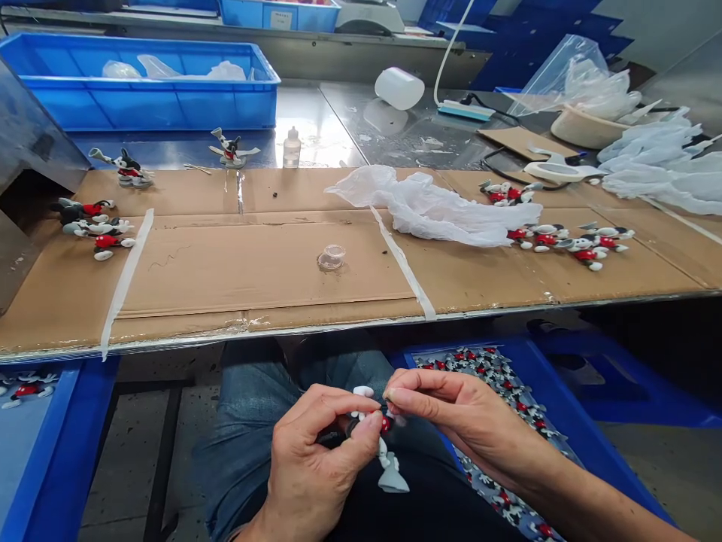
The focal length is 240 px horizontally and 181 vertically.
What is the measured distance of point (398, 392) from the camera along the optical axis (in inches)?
7.98

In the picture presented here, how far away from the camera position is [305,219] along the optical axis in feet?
1.241

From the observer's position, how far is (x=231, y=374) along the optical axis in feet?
1.292

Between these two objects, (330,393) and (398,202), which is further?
(398,202)

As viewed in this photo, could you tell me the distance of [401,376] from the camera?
0.740 feet

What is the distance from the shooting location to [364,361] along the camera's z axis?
483 mm

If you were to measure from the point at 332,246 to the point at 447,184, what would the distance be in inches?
15.31

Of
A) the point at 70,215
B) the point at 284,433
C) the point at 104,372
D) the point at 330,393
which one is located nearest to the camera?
the point at 284,433

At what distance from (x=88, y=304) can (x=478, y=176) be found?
2.587ft

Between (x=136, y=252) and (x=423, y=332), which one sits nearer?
(x=136, y=252)

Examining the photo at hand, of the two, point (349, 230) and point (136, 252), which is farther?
point (349, 230)

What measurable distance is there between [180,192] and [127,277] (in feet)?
0.734

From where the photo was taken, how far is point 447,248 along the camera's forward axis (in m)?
0.433

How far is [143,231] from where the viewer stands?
0.274 metres

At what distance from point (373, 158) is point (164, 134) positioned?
1.623ft

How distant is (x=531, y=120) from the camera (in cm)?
100.2

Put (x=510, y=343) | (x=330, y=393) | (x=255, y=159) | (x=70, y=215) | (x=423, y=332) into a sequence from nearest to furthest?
1. (x=330, y=393)
2. (x=70, y=215)
3. (x=255, y=159)
4. (x=510, y=343)
5. (x=423, y=332)

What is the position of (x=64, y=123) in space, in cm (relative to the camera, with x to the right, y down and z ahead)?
(-59.7, -41.1, 32.9)

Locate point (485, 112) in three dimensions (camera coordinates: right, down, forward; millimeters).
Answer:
(361, -651, 869)

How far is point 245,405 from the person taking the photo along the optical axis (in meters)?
0.353

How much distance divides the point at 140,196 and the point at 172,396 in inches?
29.76

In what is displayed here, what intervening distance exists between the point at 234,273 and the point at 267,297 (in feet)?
0.205

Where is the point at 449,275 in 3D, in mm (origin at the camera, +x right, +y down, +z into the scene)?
(119, 9, 395)
